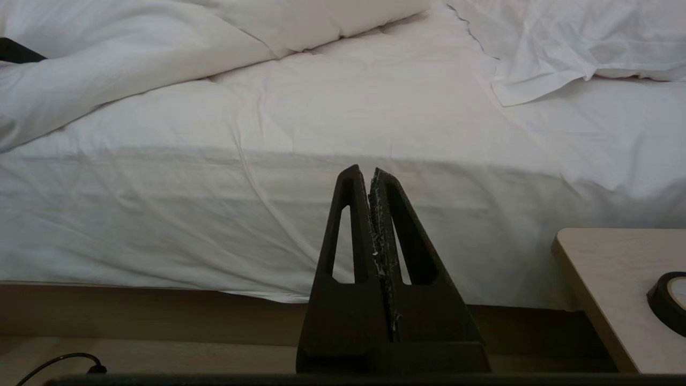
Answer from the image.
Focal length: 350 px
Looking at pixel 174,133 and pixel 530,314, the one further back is pixel 530,314.
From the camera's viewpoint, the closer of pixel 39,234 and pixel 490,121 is pixel 490,121.
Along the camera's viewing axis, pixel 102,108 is 0.446 m out.
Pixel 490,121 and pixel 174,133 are 0.372 m apart.
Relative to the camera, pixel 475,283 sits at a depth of 0.447 m.
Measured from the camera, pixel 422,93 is 0.449 m away.
